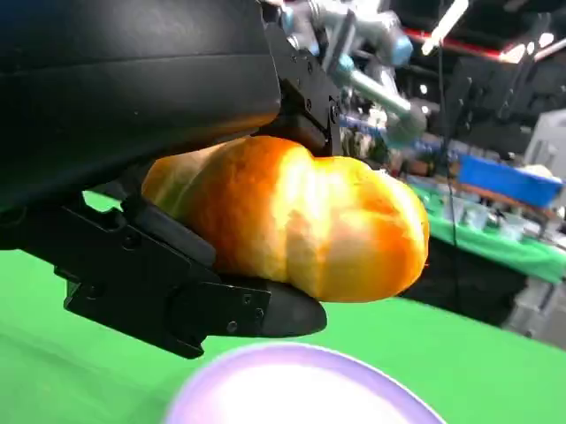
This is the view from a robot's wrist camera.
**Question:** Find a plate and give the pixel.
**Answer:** (292, 389)

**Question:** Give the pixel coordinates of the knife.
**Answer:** not in the image

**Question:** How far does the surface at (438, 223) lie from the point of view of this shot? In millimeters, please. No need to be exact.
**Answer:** 848 mm

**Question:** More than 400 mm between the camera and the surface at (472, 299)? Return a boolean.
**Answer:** true

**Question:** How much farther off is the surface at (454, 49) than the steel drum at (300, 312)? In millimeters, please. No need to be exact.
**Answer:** not in view

